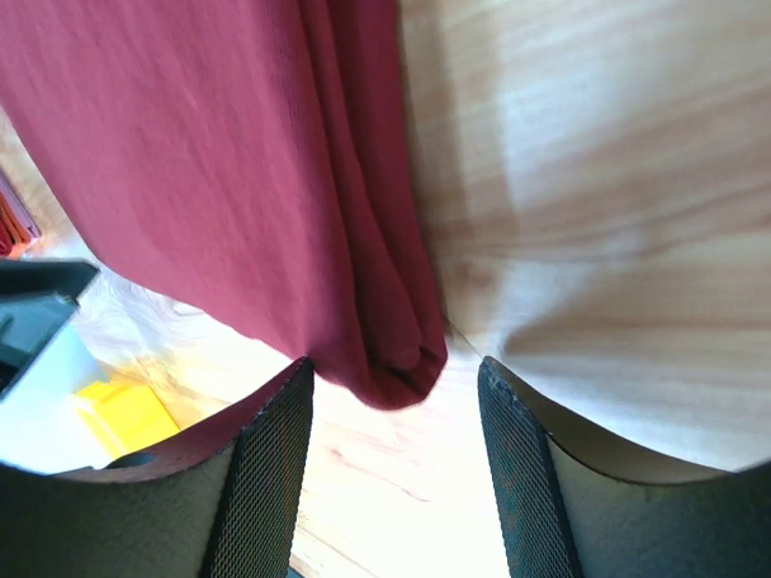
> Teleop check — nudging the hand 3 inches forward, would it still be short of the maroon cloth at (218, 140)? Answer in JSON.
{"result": false}
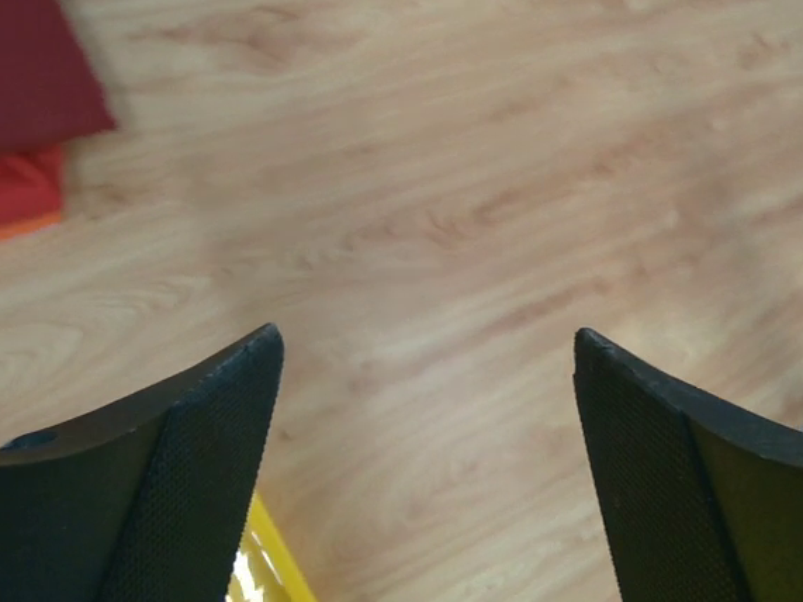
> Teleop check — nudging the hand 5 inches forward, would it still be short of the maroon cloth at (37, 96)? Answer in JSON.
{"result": true}
